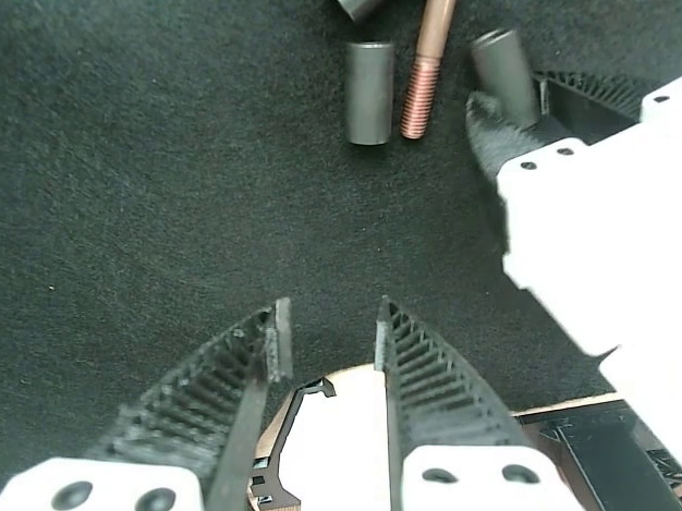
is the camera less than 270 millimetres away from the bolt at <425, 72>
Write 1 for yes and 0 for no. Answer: 1
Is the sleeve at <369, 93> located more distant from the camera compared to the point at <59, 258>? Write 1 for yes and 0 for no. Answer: 0
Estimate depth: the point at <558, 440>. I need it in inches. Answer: 10.4
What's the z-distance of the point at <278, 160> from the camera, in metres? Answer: 0.194
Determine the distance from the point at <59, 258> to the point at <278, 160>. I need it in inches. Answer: 4.2
